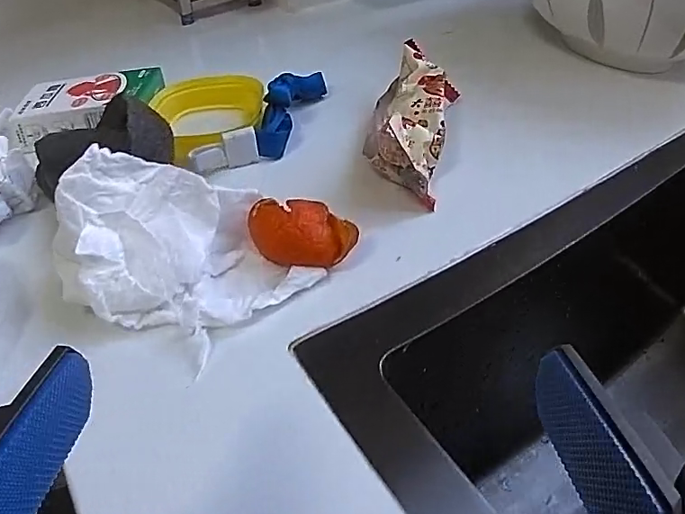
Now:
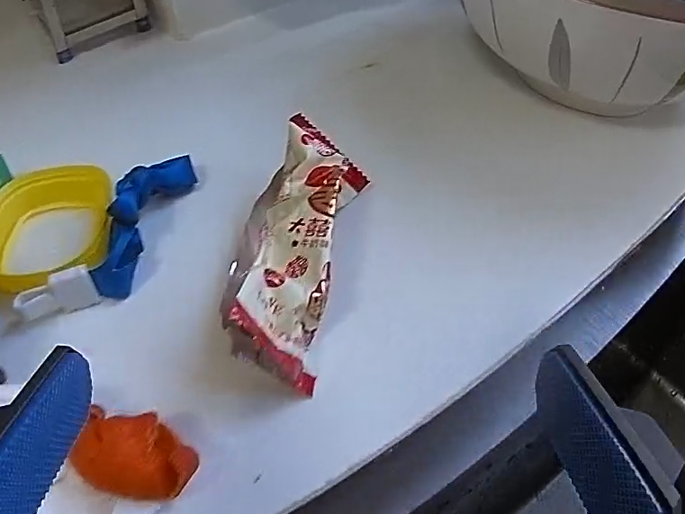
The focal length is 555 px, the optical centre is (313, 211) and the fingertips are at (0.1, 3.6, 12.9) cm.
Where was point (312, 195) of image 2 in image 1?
[425, 88]
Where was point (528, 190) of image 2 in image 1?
[578, 110]
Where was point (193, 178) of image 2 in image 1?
[324, 90]
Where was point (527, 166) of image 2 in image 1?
[575, 97]
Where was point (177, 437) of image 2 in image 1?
[342, 221]
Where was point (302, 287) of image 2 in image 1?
[427, 131]
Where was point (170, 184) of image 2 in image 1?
[308, 89]
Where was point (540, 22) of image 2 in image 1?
out of view
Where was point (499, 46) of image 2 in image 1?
[551, 13]
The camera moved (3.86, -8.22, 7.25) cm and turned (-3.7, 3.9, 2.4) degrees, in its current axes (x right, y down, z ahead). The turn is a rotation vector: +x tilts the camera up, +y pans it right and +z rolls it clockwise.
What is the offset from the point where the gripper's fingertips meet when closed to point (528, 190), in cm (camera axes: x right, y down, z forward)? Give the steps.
In image 1: (578, 110)
Lens distortion: too large to triangulate
Depth by eye ~ 25.6 cm
Right of the camera ~ 10.5 cm
Down from the camera ~ -1.0 cm
Offset = (right, down, depth) - fingertips = (10.5, -1.0, 25.6) - (0.1, 3.6, 12.9) = (10.4, -4.6, 12.7) cm
Would closing now pinch that exact spot? no
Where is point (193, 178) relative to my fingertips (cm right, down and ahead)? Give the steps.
In image 1: (324, 90)
Lens distortion: small
Without the rotation = (324, 90) rotated by (3.7, -3.9, -2.4) degrees = (280, 52)
Disparity in y = 52 - 178 = -126 px
Pixels from centre = 52 - 211 = -159 px
Depth = (focal length * move down - pixels from centre * move ahead) / disparity = (555 * (-8.22) - (-159) * 7.25) / (-126) = (-4562.1 - (-1152.75)) / (-126) = -3409.35 / (-126) = 27.1 cm
Right of the camera = (x - centre x) * depth / focal length = (193 - 313) * 27.1 / 555 = -5.9 cm
Down from the camera = (y - centre y) * depth / focal length = (178 - 211) * 27.1 / 555 = -1.6 cm
Offset = (right, down, depth) - fingertips = (-5.9, -1.6, 27.1) - (0.1, 3.6, 12.9) = (-6.0, -5.2, 14.2) cm
Would closing now pinch that exact spot? no
